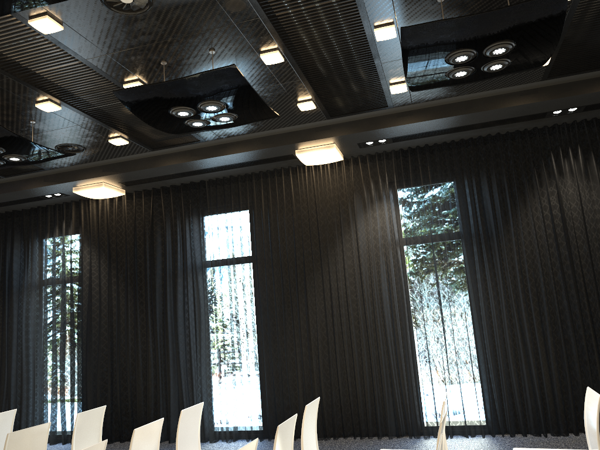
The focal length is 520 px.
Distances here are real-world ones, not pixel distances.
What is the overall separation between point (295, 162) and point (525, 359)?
3.63m

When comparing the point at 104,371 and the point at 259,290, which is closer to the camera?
the point at 259,290

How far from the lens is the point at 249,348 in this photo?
6681 mm

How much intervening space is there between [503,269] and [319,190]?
2.45 m

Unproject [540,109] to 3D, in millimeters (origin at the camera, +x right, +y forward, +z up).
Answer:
(2635, 5692, 1261)

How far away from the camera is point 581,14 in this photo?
14.1ft

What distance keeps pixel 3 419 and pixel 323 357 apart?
11.3 ft

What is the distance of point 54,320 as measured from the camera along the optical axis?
7521mm

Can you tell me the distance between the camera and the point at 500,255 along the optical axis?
5.97 metres

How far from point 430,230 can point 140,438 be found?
161 inches

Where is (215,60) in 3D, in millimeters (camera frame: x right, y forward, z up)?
(-709, 4380, 1385)

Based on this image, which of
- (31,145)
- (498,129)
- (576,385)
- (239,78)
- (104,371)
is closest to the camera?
(239,78)

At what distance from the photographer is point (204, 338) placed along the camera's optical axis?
22.9 feet

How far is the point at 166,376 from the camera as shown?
6894mm

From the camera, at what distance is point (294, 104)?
539 cm

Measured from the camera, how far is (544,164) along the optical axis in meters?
6.12

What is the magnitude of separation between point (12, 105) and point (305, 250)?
3.61 meters

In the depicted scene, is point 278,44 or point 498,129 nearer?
point 278,44

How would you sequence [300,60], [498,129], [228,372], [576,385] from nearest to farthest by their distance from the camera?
[300,60], [576,385], [498,129], [228,372]

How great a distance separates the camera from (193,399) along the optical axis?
676 centimetres

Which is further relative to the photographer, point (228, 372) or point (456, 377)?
point (228, 372)

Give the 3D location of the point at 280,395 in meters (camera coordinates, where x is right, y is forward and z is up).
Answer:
(-0.24, 6.44, -2.12)

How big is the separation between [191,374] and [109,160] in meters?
2.98
